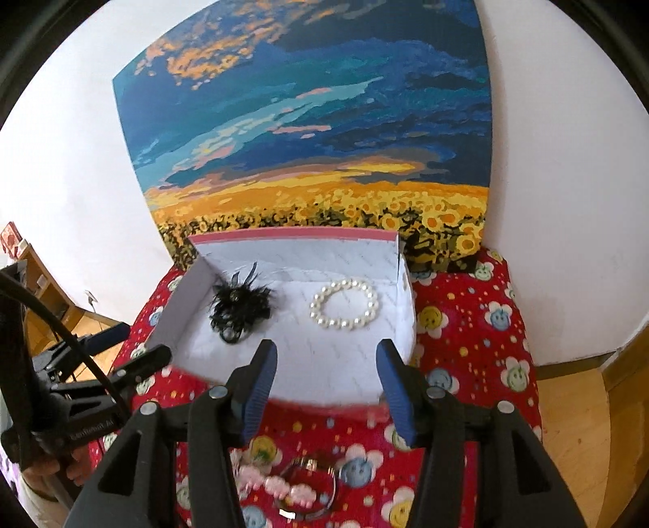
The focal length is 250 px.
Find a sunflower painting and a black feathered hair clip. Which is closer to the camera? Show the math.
Sunflower painting: pixel (316, 162), depth ≈ 24.4 cm
Black feathered hair clip: pixel (239, 304), depth ≈ 27.1 cm
Compare the depths: 24.4 < 27.1
Answer: sunflower painting
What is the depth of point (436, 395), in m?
0.07
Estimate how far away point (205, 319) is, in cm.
30.9
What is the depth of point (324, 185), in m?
0.26
